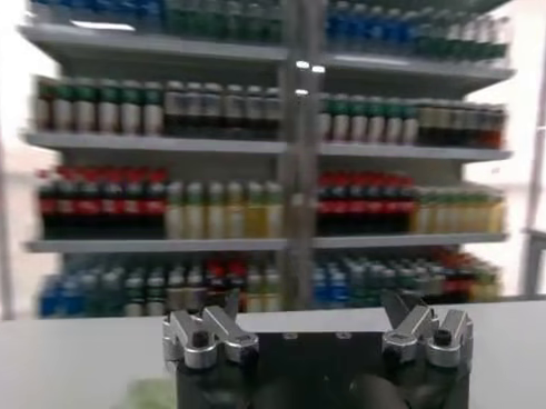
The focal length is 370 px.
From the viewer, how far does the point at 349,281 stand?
1.48 m

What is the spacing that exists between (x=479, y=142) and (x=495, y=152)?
84mm

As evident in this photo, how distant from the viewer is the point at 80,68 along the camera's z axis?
1.55 metres

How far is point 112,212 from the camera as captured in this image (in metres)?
1.30

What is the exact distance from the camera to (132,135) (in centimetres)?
132.3

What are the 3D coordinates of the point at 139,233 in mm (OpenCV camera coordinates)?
(-477, 106, 1330)

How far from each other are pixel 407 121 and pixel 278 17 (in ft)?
2.12

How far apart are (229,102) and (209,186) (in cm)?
31.9

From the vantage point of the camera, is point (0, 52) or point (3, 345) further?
point (0, 52)

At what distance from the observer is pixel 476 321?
0.54 m

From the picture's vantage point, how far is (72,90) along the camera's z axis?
1.29 metres

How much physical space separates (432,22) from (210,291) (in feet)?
4.68

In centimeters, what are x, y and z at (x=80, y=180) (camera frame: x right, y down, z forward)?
(-67.1, -8.3, 130.4)

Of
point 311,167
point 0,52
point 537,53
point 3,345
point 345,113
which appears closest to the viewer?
point 3,345

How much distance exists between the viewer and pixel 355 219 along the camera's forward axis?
1488 mm

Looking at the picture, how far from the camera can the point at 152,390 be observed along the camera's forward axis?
0.37 metres

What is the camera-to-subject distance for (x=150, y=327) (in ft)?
1.66

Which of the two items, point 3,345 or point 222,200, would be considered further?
point 222,200

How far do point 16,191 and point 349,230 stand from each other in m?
1.51

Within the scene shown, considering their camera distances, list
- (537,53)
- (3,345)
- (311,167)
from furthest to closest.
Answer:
(537,53)
(311,167)
(3,345)

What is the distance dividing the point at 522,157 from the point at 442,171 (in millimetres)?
765

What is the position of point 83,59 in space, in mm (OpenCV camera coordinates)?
(-762, -585, 1510)

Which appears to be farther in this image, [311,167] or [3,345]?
[311,167]
